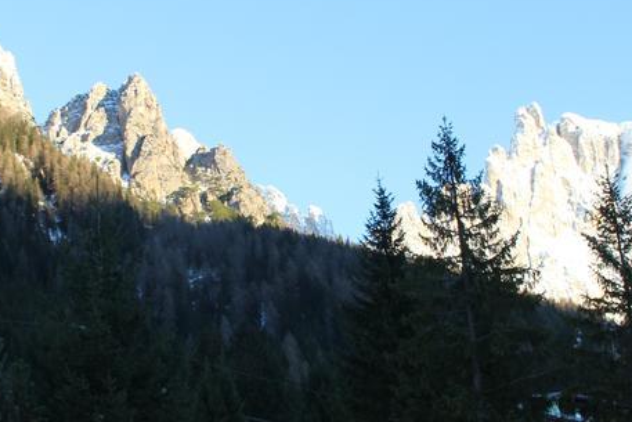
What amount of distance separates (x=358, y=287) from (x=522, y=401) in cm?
689

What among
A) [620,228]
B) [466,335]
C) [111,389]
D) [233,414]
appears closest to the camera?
[111,389]

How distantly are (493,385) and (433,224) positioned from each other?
4310mm

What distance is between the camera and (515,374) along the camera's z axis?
25.0 m

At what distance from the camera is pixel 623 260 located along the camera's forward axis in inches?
1130

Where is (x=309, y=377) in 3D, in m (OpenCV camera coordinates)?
(-0.45, 9.91, 62.18)

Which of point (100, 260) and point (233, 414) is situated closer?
point (100, 260)

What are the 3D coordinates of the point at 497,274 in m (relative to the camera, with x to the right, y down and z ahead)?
(4.42, 1.56, 25.79)

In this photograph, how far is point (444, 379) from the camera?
82.4 ft

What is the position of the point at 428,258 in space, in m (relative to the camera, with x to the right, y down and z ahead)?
(2.76, 1.17, 25.98)

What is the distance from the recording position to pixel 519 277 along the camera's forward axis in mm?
25873

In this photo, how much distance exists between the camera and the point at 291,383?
68.8 metres

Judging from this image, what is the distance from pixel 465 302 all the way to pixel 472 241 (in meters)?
1.70

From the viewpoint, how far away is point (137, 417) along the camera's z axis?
2145 cm

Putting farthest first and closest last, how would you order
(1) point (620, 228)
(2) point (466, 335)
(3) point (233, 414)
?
(3) point (233, 414)
(1) point (620, 228)
(2) point (466, 335)

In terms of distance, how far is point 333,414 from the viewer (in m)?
29.1

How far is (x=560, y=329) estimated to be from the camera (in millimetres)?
27284

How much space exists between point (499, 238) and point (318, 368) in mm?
34804

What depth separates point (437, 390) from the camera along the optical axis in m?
25.4

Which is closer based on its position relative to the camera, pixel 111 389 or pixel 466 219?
pixel 111 389

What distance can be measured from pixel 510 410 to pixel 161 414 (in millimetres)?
8197

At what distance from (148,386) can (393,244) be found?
1144cm
